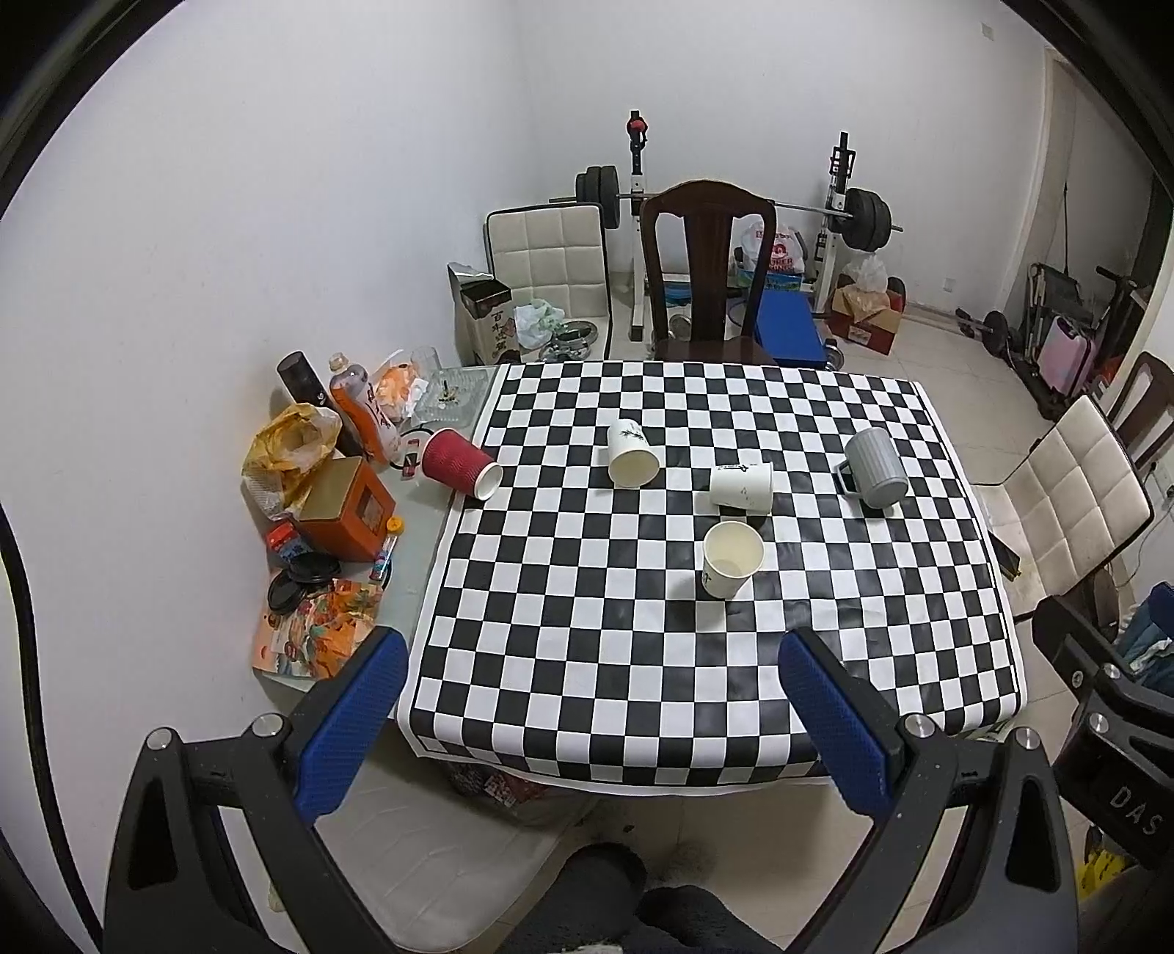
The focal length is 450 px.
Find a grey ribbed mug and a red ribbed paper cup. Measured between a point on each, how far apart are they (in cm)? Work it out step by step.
Grey ribbed mug: pixel (874, 465), depth ≈ 56.3 cm
Red ribbed paper cup: pixel (454, 461), depth ≈ 63.4 cm
Gap across the image ≈ 61.0 cm
Depth gap = 63.4 − 56.3 = 7.1 cm
Straight-line distance = √(gap across the image² + depth gap²) = √(61.0² + 7.1²) = 61.4 cm
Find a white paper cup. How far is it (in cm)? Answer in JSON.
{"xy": [731, 548], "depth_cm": 49.2}
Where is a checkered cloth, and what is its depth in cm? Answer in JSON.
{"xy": [572, 650], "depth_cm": 52.1}
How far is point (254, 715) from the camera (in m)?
0.511
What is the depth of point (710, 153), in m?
1.694
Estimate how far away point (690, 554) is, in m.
0.584
